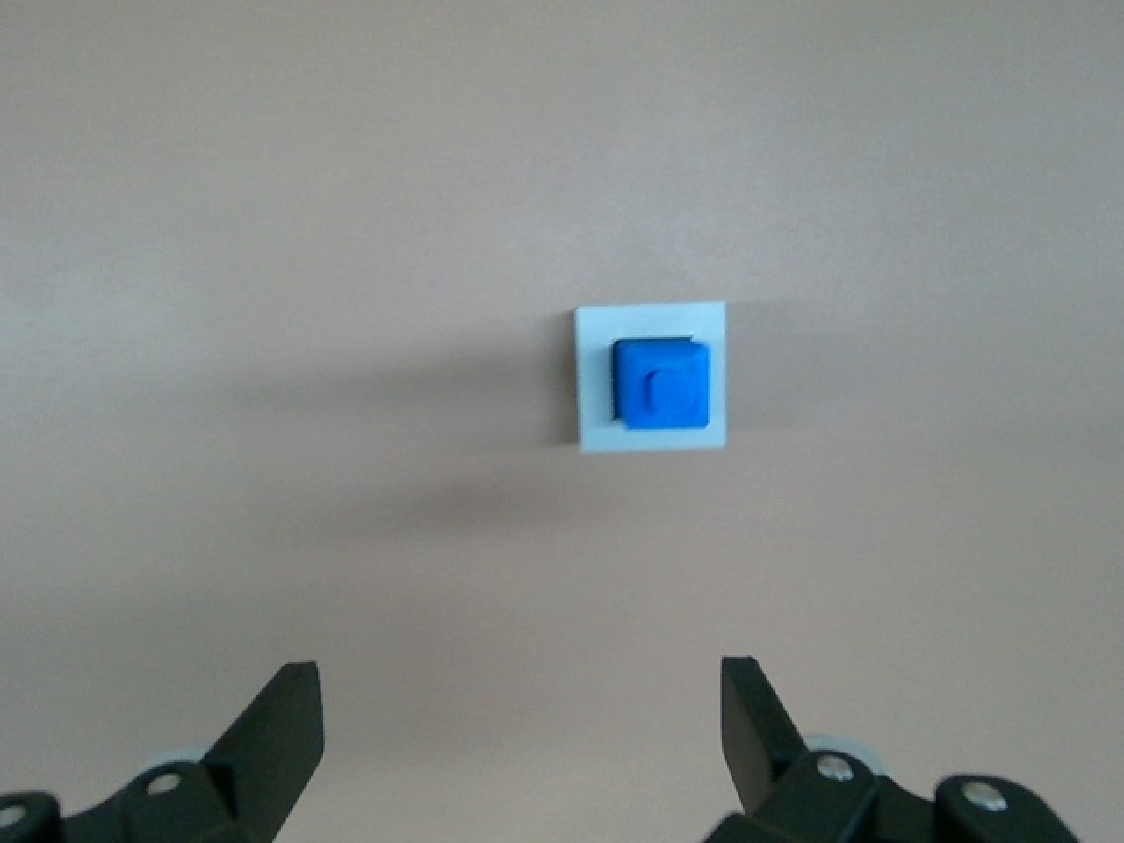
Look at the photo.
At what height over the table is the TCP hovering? 0.357 m
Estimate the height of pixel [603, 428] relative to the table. 0.076 m
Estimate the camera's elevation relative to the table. 0.502 m
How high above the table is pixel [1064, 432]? 0.000 m
